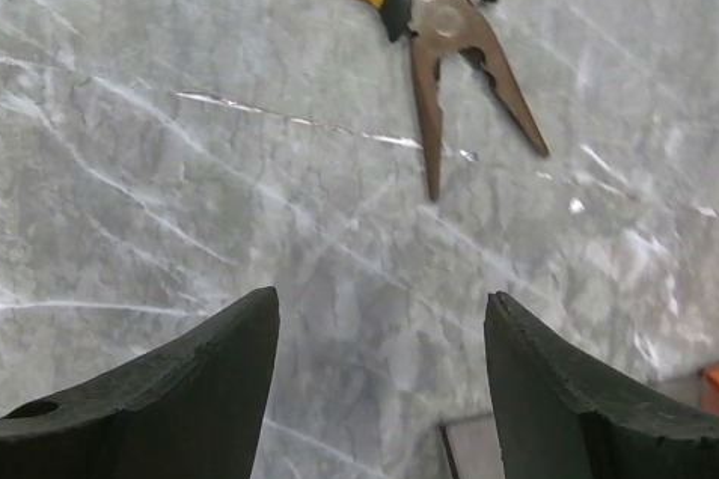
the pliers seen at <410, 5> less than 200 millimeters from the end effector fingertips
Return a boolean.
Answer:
True
